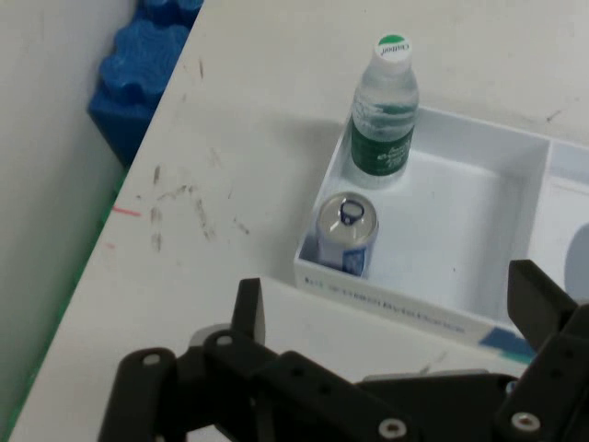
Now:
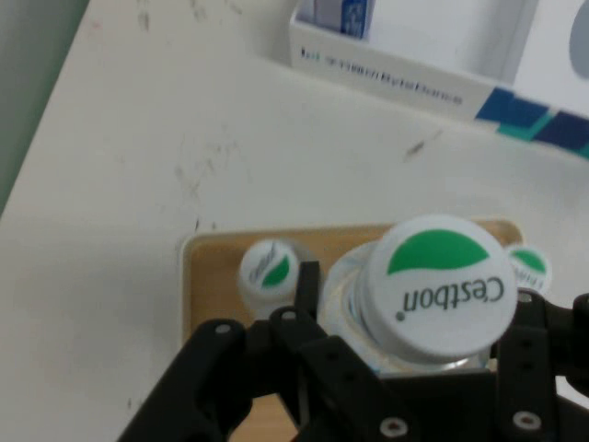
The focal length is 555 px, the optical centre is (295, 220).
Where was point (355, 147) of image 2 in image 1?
[360, 370]
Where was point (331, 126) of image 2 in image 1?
[336, 347]
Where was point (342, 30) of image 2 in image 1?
[344, 269]
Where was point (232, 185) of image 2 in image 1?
hidden
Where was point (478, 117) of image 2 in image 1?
[480, 343]
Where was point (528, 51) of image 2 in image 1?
hidden
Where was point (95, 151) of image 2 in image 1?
[101, 376]
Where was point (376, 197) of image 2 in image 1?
hidden
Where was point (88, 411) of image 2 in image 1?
out of view
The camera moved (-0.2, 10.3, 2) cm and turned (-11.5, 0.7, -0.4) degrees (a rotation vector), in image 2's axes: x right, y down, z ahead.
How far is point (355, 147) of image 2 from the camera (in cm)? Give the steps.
In image 1: (360, 370)
Lens distortion: small
Corrected for the turn = (360, 370) rotated by (11.5, -0.7, 0.4) degrees = (350, 255)
Shift in y = 255 - 147 = 108 px
Pixels from centre = 255 - 220 = 35 px
Depth = (focal length * move down - pixels from centre * move ahead) / shift = (555 * 10.3 - 35 * 2) / 108 = (5716.5 - 70) / 108 = 5646.5 / 108 = 52.3 cm
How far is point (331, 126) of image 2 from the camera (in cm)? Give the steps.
In image 1: (336, 347)
Lens distortion: small
Corrected for the turn = (336, 347) rotated by (11.5, -0.7, 0.4) degrees = (328, 234)
Shift in y = 234 - 126 = 108 px
Pixels from centre = 234 - 220 = 14 px
Depth = (focal length * move down - pixels from centre * move ahead) / shift = (555 * 10.3 - 14 * 2) / 108 = (5716.5 - 28) / 108 = 5688.5 / 108 = 52.7 cm
